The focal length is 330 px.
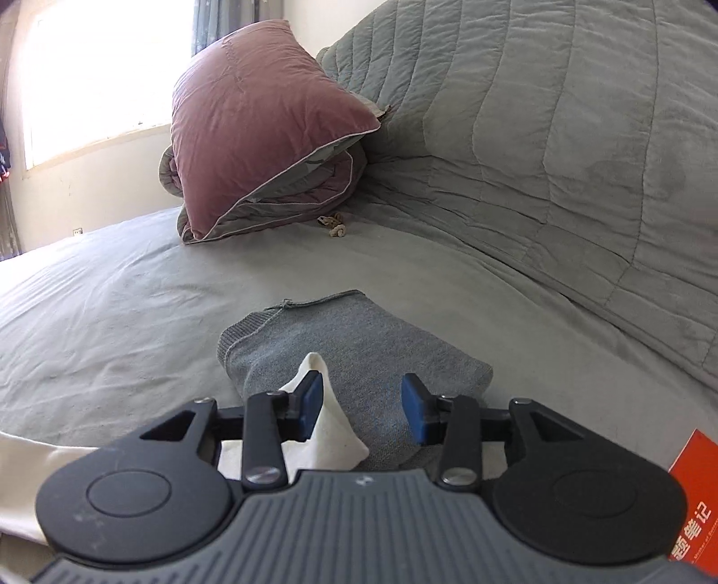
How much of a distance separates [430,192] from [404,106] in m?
0.21

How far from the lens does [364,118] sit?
0.50 metres

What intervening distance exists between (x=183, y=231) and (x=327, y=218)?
1.157 feet

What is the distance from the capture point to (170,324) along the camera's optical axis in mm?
373

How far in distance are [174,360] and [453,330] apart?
294 mm

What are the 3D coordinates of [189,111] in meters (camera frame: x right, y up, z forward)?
(-0.356, 0.384, 0.541)

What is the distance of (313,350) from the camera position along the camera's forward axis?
0.25 m

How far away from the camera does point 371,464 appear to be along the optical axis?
166mm

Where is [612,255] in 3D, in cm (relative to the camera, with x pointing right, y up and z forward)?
(28.8, 4.8, 30.3)

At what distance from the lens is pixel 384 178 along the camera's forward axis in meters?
0.74

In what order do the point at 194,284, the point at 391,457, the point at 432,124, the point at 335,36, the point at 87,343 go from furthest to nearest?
1. the point at 335,36
2. the point at 432,124
3. the point at 194,284
4. the point at 87,343
5. the point at 391,457

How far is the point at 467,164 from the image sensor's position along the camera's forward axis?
0.50 meters

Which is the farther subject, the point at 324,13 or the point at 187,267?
the point at 324,13

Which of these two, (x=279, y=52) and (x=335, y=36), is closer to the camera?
(x=279, y=52)

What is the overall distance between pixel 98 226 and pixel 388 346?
2475 mm

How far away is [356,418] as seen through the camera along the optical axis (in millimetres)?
191

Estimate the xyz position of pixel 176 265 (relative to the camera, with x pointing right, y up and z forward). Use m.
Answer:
(-0.356, 0.063, 0.568)

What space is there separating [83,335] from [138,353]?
5.74 inches

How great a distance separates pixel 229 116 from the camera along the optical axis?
0.50 metres

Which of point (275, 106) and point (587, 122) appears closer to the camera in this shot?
point (587, 122)

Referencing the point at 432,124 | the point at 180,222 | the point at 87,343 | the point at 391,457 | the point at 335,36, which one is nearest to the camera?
the point at 391,457

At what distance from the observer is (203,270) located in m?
0.53

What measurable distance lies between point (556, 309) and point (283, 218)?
620 millimetres
